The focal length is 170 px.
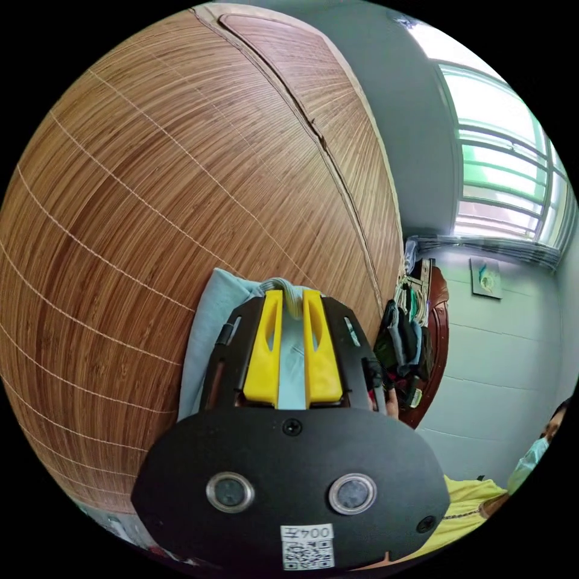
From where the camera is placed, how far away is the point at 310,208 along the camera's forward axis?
24.6cm

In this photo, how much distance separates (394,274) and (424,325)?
441mm

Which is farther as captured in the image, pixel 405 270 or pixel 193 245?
pixel 405 270

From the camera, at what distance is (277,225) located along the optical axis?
0.202 meters

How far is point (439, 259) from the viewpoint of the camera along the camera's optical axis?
1.684 meters

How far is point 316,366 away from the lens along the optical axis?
0.238ft

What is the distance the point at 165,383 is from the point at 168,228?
0.464 ft

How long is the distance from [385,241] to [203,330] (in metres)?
0.807

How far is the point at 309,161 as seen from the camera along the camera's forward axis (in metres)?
0.224

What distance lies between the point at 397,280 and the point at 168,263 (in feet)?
4.992

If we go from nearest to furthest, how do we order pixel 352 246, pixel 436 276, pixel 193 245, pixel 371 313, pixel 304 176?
pixel 193 245 < pixel 304 176 < pixel 352 246 < pixel 371 313 < pixel 436 276

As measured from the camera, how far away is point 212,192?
0.134 m

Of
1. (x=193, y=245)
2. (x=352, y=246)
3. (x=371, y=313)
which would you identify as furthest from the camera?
(x=371, y=313)

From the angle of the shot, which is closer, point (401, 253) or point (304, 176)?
point (304, 176)

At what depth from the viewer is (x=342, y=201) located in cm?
32.1

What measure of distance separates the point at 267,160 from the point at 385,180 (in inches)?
32.44

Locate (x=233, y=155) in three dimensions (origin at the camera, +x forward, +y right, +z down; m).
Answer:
(0.138, -0.060, -0.146)

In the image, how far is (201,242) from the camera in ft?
0.454

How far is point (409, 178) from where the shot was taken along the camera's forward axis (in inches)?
45.83

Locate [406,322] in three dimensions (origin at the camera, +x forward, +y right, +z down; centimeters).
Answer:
(83.8, 66.4, 16.1)

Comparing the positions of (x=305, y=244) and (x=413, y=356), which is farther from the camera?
(x=413, y=356)

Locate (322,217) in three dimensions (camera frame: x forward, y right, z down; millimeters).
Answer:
(273, 54, -133)

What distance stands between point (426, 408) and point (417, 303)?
3.333ft
